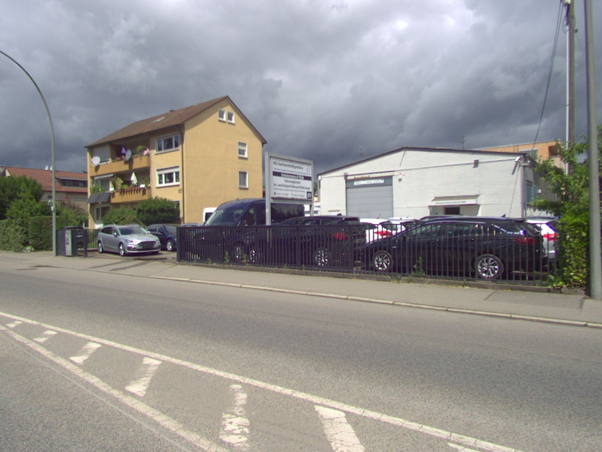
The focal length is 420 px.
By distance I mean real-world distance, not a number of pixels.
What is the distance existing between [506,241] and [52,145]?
20762mm

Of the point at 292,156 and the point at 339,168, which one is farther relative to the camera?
the point at 339,168

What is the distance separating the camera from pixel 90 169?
132 ft

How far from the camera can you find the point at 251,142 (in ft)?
130

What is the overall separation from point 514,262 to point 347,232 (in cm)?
392

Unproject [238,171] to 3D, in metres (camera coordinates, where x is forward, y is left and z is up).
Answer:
(38.05, 5.69, 4.84)

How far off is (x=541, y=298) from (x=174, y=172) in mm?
29935

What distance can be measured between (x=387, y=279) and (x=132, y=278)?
7.59 meters

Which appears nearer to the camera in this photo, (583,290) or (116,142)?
(583,290)

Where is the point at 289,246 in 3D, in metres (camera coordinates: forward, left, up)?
(12.55, 0.35, -0.57)

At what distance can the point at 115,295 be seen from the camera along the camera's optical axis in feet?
30.3

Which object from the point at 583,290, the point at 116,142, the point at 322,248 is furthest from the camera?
the point at 116,142

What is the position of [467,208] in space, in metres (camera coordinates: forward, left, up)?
(29.58, -11.15, 1.18)

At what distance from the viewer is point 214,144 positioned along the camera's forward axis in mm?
35616

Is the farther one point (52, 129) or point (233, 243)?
point (52, 129)

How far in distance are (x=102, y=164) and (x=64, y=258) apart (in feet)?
70.8

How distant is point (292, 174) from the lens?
582 inches

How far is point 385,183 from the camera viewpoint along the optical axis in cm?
3299

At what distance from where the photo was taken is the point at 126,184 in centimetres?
3903

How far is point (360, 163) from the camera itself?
3406 cm

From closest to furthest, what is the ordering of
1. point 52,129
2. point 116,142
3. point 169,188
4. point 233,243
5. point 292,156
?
1. point 233,243
2. point 292,156
3. point 52,129
4. point 169,188
5. point 116,142

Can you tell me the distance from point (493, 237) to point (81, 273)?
13001 millimetres

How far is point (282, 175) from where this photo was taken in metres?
14.2
